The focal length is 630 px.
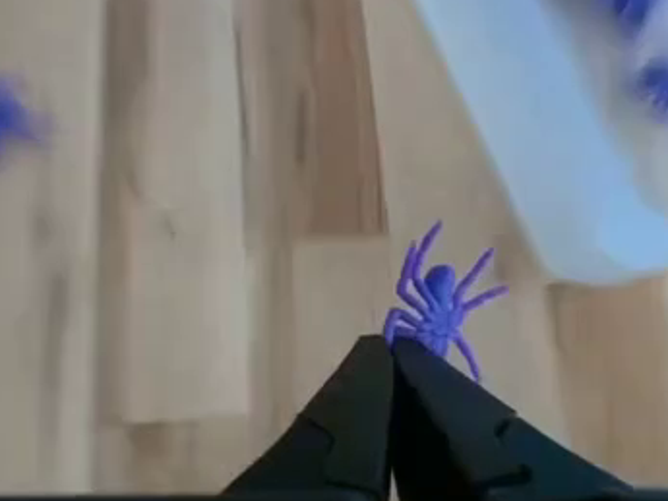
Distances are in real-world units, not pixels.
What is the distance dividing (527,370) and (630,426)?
0.03 m

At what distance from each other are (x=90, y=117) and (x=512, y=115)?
13.5cm

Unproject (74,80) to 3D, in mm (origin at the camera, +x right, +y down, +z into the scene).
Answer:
(-83, -55, 201)

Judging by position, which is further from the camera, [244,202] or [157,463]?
[244,202]

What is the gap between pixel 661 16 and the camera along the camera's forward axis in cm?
21.9

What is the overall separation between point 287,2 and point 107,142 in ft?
0.25

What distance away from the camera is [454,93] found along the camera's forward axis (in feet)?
0.68

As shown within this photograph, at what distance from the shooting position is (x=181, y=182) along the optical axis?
19.2 cm

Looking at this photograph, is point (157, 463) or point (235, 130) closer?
point (157, 463)

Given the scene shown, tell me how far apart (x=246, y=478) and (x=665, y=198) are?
0.18 meters

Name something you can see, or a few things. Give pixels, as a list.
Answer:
- purple spider trinket (436, 310)

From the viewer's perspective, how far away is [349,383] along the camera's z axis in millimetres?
84

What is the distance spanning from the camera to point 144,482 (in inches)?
6.51

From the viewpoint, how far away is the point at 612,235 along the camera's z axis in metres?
0.19

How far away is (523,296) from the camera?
0.19m

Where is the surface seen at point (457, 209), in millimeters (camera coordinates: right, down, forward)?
(38, -13, 194)

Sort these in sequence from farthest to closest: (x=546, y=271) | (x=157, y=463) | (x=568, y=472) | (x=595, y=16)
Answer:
1. (x=595, y=16)
2. (x=546, y=271)
3. (x=157, y=463)
4. (x=568, y=472)

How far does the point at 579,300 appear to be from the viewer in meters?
0.19
